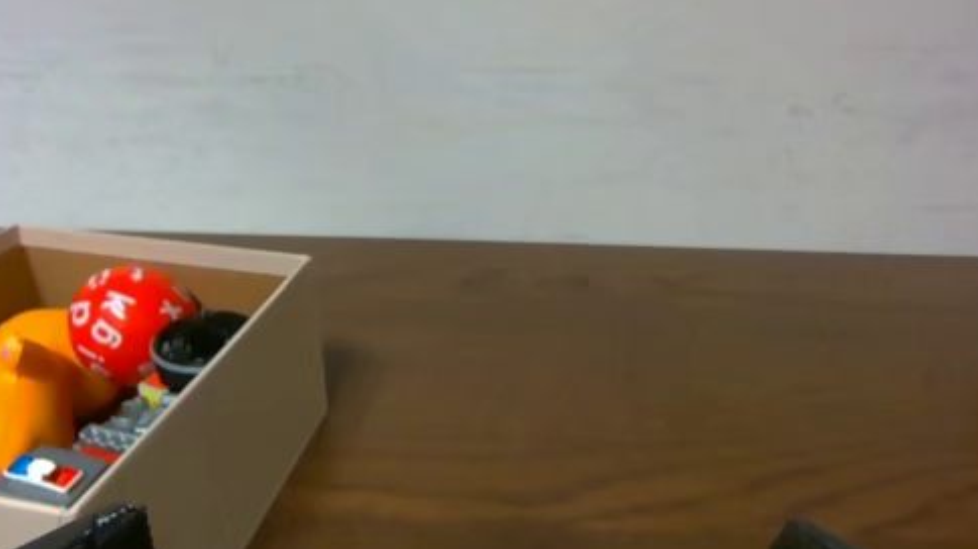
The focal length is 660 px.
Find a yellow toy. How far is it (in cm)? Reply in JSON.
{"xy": [9, 416], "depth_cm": 28.3}
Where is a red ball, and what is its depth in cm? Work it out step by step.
Pixel: (130, 299)
Endpoints: (88, 365), (159, 272)
Size in the image = sqrt((159 - 88)^2 + (365 - 272)^2) = 117 px
Physical size: about 5.7 cm
Depth = focal length * physical size / size in the image = 660 * 5.7 / 117 = 32.2 cm
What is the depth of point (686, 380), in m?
0.432
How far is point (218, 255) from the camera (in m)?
0.354
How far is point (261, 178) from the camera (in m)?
0.604
